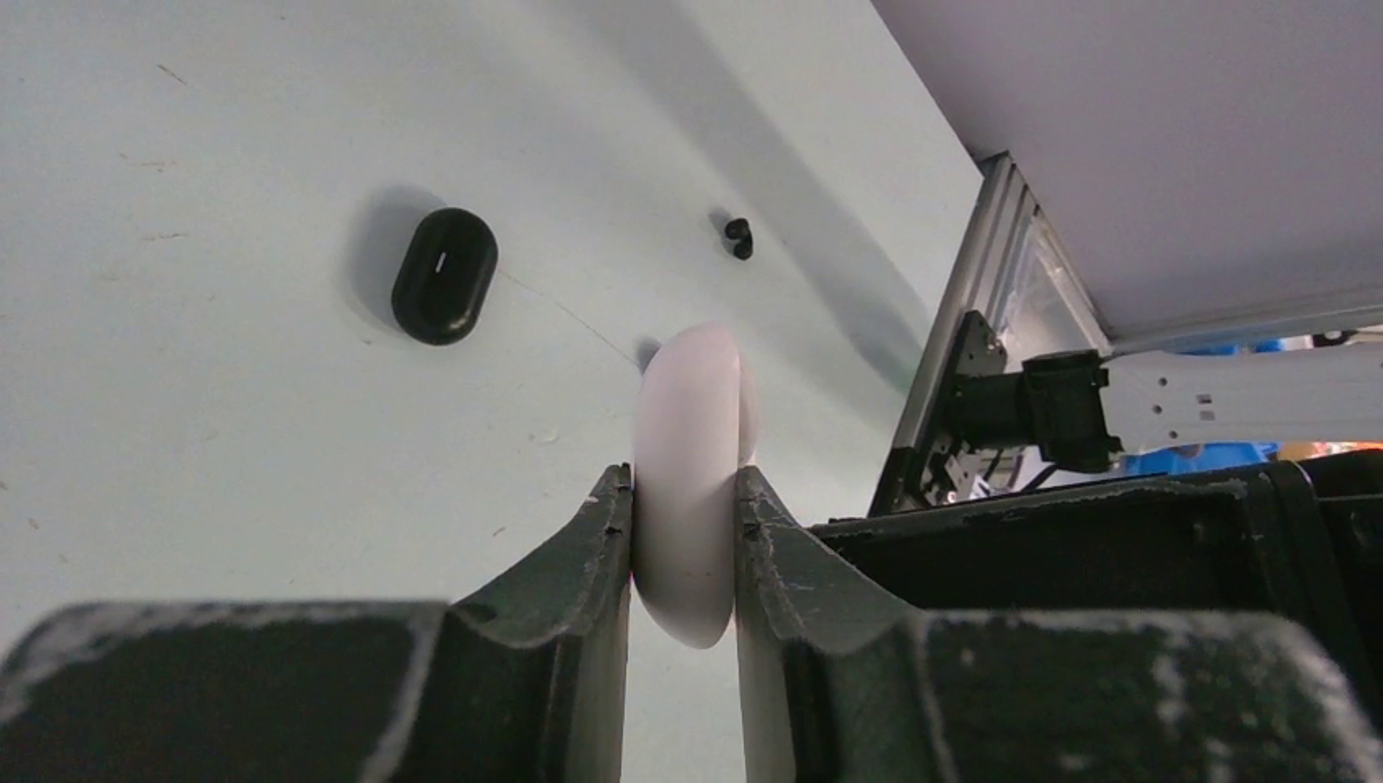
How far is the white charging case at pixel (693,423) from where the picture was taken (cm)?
13.6 cm.

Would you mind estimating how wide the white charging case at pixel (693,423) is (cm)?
2.0 cm.

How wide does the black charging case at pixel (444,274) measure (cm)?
3.8 cm.

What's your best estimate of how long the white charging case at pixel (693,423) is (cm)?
6.3 cm.

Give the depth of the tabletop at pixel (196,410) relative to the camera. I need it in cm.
26.9 cm.

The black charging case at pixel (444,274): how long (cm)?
6.5 cm.

